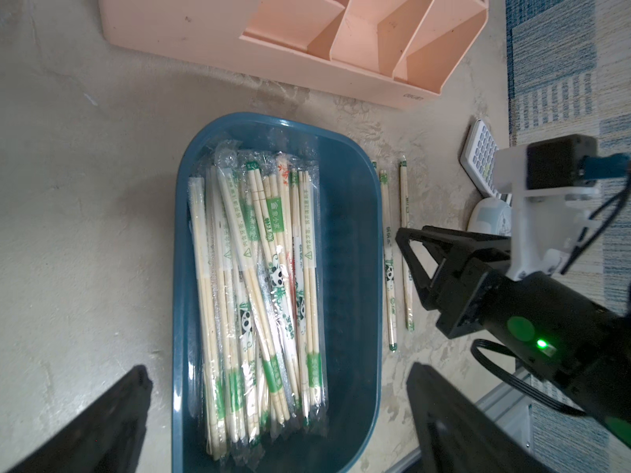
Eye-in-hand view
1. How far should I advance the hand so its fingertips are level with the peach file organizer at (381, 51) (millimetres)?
246
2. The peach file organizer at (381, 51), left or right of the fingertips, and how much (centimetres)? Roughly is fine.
right: 10
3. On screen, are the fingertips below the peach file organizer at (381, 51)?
yes
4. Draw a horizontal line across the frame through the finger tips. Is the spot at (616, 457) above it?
no
